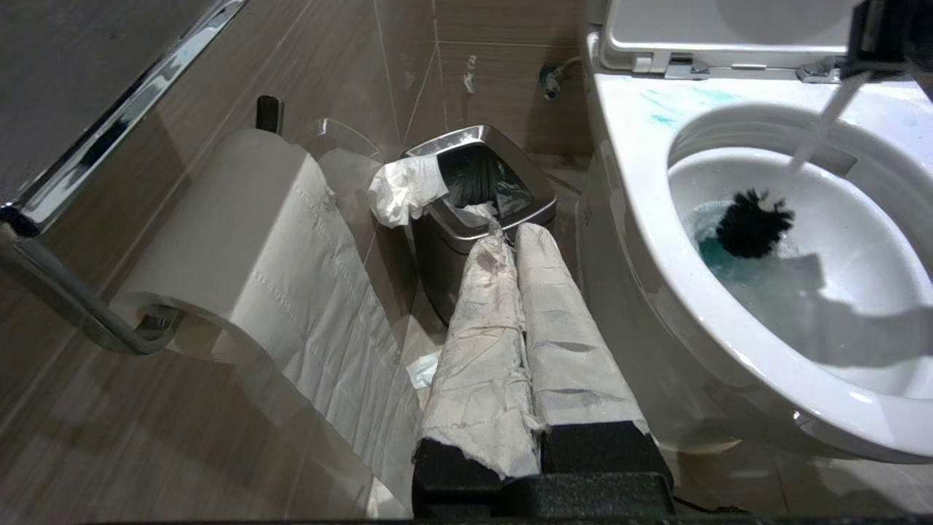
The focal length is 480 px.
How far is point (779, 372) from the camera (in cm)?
37.9
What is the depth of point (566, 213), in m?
1.108
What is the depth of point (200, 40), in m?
0.140
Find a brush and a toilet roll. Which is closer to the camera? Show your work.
Brush: pixel (756, 221), depth ≈ 62.7 cm
Toilet roll: pixel (251, 261), depth ≈ 21.7 cm
Compare the depths: 21.7 < 62.7
Closer to the camera: toilet roll
